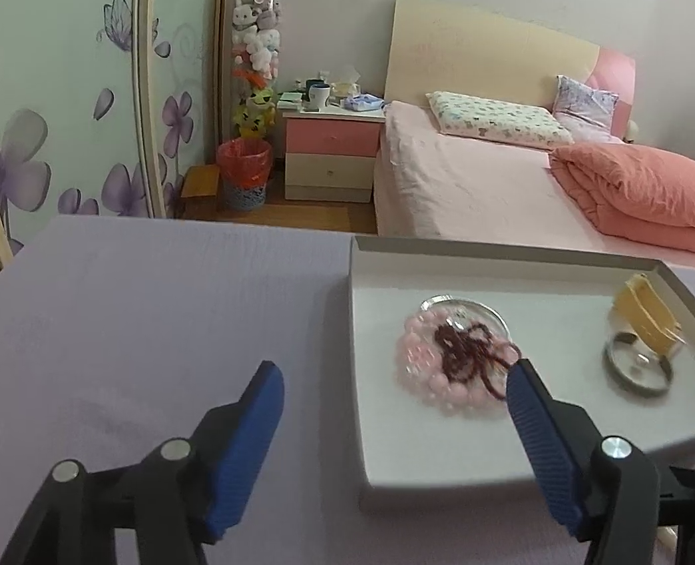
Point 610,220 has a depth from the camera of 106.5 centimetres.
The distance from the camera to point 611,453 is 6.4 centimetres.
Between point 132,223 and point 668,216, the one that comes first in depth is point 132,223.
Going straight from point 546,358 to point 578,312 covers 7.5 centimetres.
